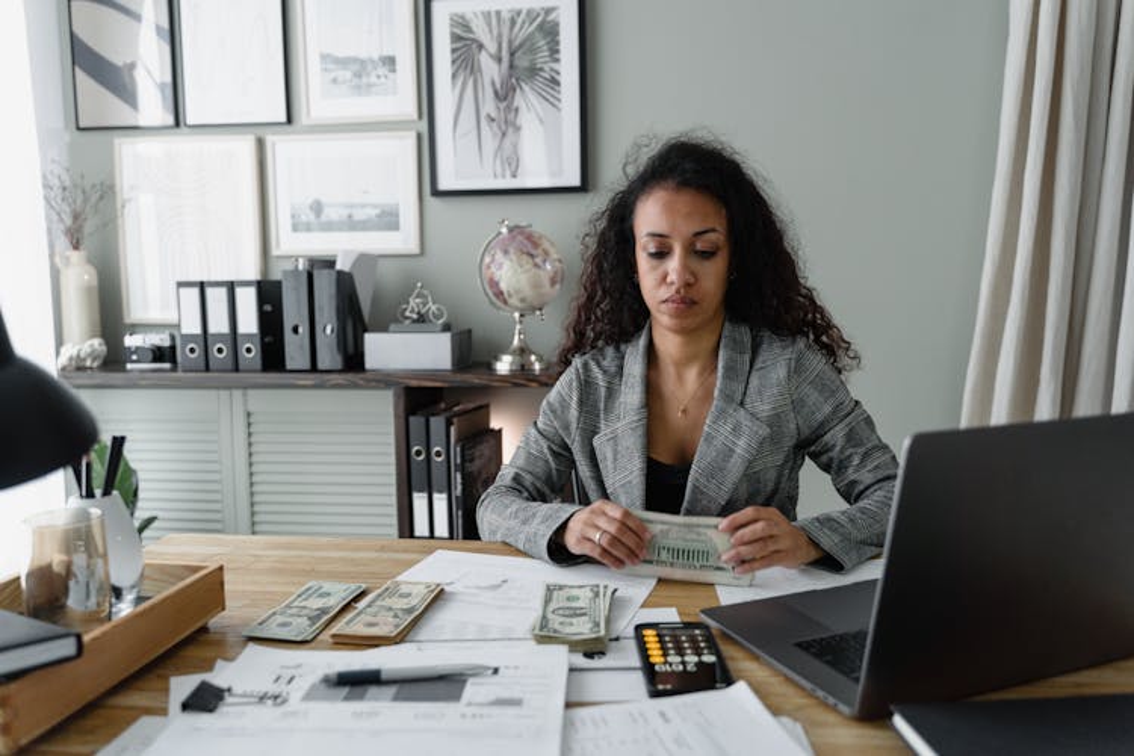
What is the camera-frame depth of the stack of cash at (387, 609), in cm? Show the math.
Edges: (329, 639), (443, 588)
True size across the view ≈ 14.7 cm
Apparent size = √((443 - 329)² + (639 - 588)²) = 125 px
Focal length ≈ 880 px
Distance = focal length × true size / apparent size = 880 × 14.7 / 125 = 103.5 cm
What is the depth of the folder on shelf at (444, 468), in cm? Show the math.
Edges: (453, 405), (453, 538)
True size across the view ≈ 37.4 cm
Apparent size = 538 - 405 = 133 px
Distance = focal length × true size / apparent size = 880 × 37.4 / 133 = 247.5 cm
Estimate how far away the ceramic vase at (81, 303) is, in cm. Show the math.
Edges: (75, 249), (83, 343)
True size across the view ≈ 29.6 cm
Apparent size = √((83 - 75)² + (343 - 249)²) = 94 px
Distance = focal length × true size / apparent size = 880 × 29.6 / 94 = 277.1 cm
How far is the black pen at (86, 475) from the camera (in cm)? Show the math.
Edges: (84, 455), (88, 498)
True size across the view ≈ 5.0 cm
Apparent size = √((88 - 84)² + (498 - 455)²) = 43 px
Distance = focal length × true size / apparent size = 880 × 5.0 / 43 = 102.3 cm
